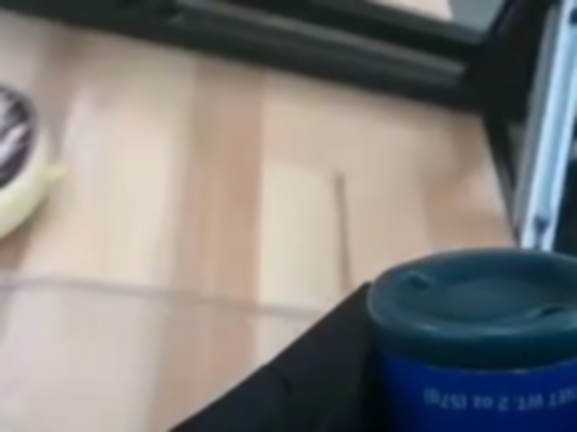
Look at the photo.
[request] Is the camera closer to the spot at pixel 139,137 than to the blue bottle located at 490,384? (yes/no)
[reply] No
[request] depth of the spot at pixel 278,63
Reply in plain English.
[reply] The distance from the camera to the spot at pixel 278,63 is 39.8 cm.
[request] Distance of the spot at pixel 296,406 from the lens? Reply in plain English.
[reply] Relative to the camera, the spot at pixel 296,406 sits at a depth of 6.7 cm.
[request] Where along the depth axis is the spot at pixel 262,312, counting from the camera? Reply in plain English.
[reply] The estimated depth of the spot at pixel 262,312 from the camera is 29.3 cm.
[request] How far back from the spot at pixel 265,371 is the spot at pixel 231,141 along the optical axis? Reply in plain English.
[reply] Along the optical axis, the spot at pixel 231,141 is offset behind the spot at pixel 265,371 by 27.9 cm.
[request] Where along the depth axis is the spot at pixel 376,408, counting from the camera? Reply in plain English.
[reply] Seen from the camera, the spot at pixel 376,408 lies at a depth of 8.4 cm.
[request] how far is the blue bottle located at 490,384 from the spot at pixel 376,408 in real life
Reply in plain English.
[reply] Going straight from the spot at pixel 376,408 to the blue bottle located at 490,384 covers 1.7 cm.
